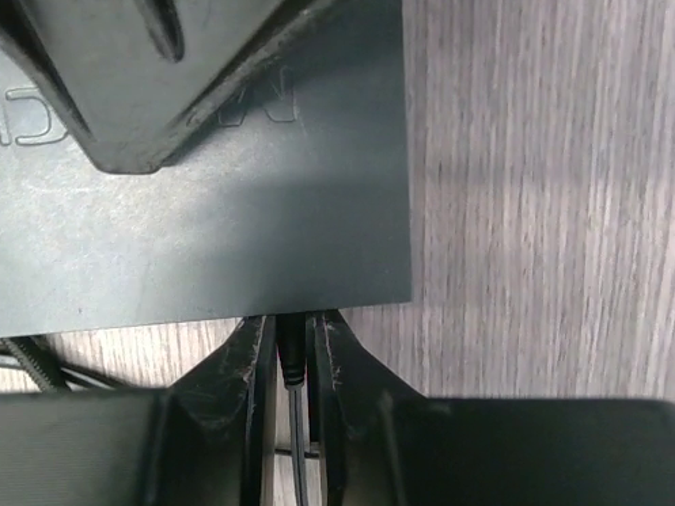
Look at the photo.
1. For this image, is the point at (511, 240) less than 0.07 m away from the camera? (Y/N)
N.
2. How much distance separates the camera from the point at (632, 35)? Round it.
Approx. 0.14 m.
3. What's the camera's distance to the point at (368, 303)? Round it.
Approx. 0.12 m.
